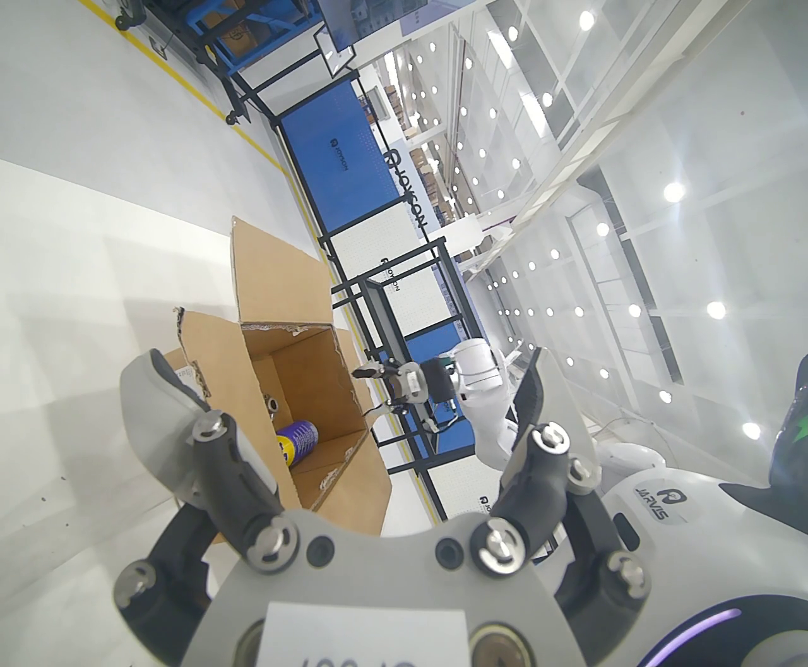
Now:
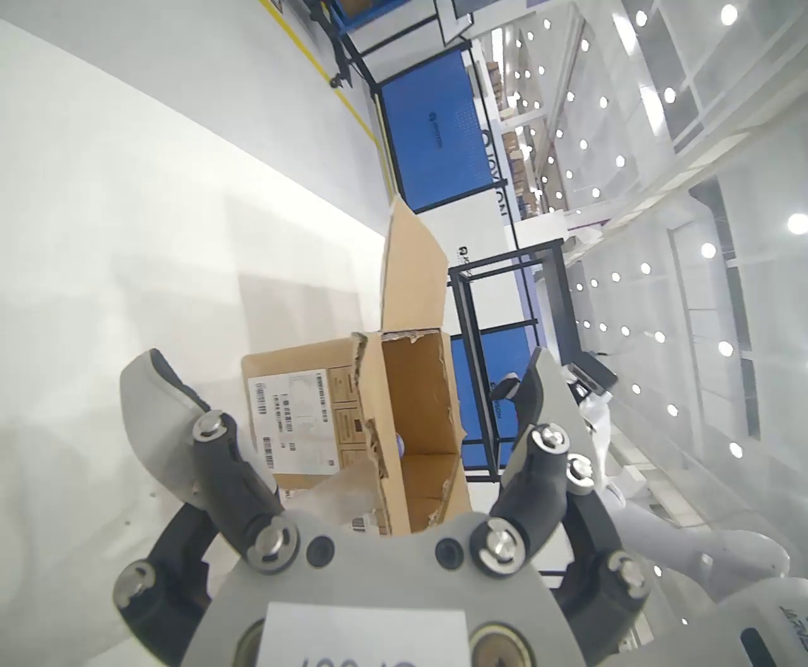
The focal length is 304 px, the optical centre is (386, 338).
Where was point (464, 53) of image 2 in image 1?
[354, 82]
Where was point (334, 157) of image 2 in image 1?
[246, 189]
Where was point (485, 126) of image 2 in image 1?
[388, 146]
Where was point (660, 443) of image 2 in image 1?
[600, 405]
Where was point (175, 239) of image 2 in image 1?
[59, 276]
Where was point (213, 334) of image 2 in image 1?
[102, 349]
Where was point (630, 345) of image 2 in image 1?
[556, 324]
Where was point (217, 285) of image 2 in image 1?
[102, 309]
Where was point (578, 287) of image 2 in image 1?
[502, 280]
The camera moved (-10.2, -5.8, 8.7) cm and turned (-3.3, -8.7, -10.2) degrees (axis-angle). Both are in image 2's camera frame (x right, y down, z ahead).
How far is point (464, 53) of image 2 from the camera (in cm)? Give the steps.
Same point in image 1: (354, 82)
Lens distortion: too large to triangulate
Depth by eye ≈ 293.9 cm
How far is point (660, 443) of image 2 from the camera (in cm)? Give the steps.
Same point in image 1: (600, 405)
Lens distortion: too large to triangulate
Depth by eye ≈ 483.3 cm
